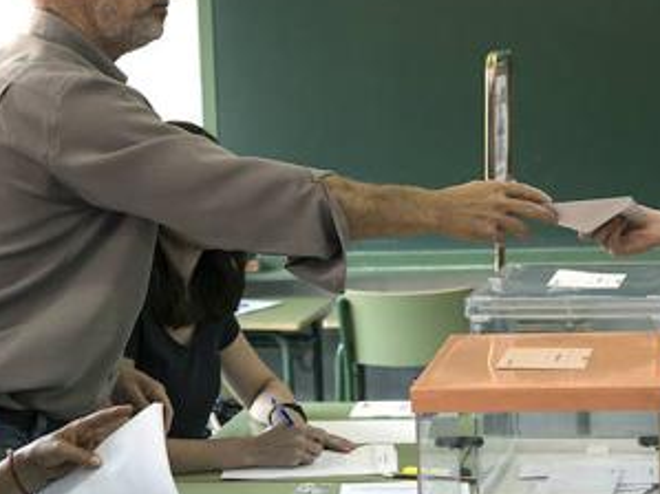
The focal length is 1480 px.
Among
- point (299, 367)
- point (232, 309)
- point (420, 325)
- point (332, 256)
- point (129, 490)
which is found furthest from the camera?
point (299, 367)

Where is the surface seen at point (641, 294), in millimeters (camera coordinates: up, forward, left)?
(-73, 2226, -474)

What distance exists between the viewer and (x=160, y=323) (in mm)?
2660

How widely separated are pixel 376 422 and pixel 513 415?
40.7 inches

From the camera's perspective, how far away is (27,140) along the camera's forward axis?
6.79 ft

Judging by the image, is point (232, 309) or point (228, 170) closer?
point (228, 170)

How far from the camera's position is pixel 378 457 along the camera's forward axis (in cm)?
254

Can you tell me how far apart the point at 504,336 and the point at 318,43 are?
305 cm

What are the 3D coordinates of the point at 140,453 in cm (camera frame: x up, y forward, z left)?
(-24, 173, 22)

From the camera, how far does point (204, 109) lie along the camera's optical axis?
493 cm

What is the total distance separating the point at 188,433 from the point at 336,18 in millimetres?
2354

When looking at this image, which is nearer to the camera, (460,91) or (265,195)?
(265,195)

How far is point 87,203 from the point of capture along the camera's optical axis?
6.93ft

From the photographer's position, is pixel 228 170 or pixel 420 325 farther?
pixel 420 325

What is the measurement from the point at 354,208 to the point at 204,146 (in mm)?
223

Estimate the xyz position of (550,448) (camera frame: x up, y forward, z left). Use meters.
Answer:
(-0.28, 2.03, -0.30)

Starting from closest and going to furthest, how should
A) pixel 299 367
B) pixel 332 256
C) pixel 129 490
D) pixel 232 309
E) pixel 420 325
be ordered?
pixel 129 490, pixel 332 256, pixel 232 309, pixel 420 325, pixel 299 367

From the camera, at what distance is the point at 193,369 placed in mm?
2729

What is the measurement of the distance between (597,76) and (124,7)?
2.68m

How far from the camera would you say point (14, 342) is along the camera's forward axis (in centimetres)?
212

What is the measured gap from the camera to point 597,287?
90.3 inches

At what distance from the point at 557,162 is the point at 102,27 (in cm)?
267

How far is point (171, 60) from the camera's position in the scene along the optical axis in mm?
4955
